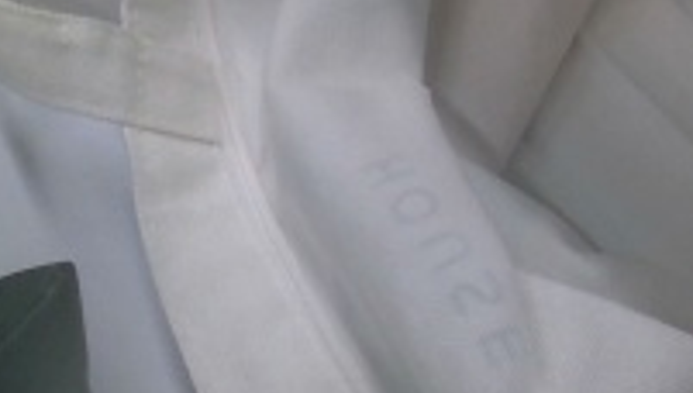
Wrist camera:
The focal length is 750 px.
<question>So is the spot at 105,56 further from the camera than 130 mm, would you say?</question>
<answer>Yes.</answer>
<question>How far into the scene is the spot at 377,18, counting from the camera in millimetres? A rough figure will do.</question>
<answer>Roughly 194 mm.</answer>
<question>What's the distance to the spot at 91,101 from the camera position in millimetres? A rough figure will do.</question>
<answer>It's roughly 187 mm from the lens.</answer>
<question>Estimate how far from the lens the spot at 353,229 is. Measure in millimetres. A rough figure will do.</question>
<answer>The depth is 143 mm.</answer>
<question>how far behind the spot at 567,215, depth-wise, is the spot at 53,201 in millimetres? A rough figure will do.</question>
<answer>Something like 33 mm.</answer>
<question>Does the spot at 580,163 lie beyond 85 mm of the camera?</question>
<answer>Yes.</answer>
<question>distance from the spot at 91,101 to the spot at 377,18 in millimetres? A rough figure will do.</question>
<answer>My estimate is 74 mm.</answer>
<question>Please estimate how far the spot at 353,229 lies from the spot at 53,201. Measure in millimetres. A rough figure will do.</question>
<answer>About 119 mm, straight-line.</answer>
